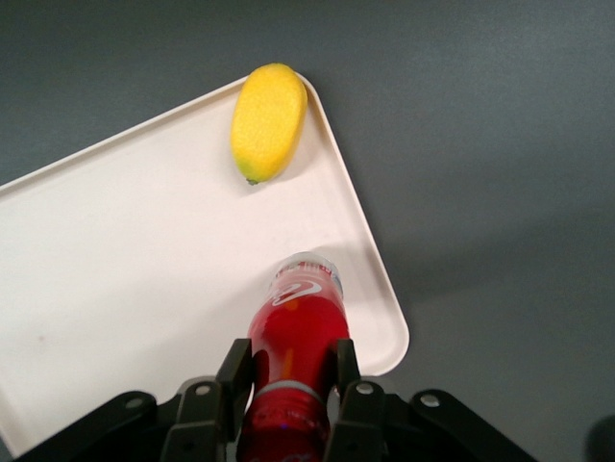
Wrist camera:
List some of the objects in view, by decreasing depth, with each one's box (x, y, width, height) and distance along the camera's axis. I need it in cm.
1. white tray: [0, 79, 408, 375]; 31.0 cm
2. yellow lemon: [231, 63, 77, 121]; 24.5 cm

